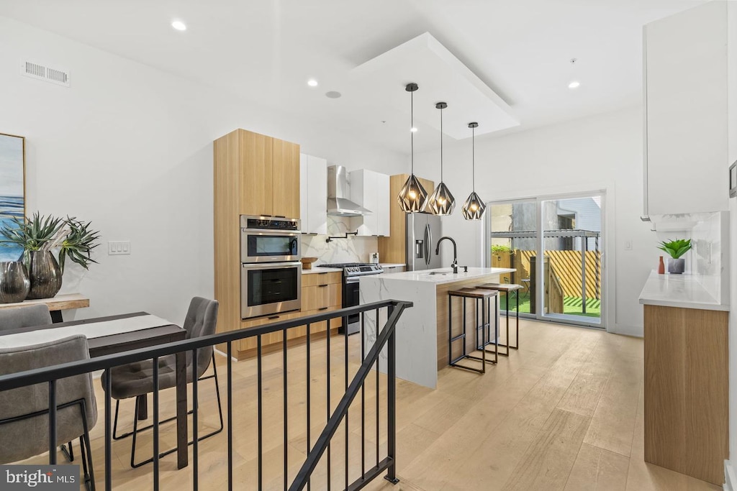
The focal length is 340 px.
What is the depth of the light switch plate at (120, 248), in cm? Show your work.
Opposite edges: (107, 247), (130, 247)
True span ≈ 21.1 cm
Span in pixels = 130 - 107 = 23 px
Depth = focal length · true span / span in pixels = 340 · 21.1 / 23 = 311.9 cm
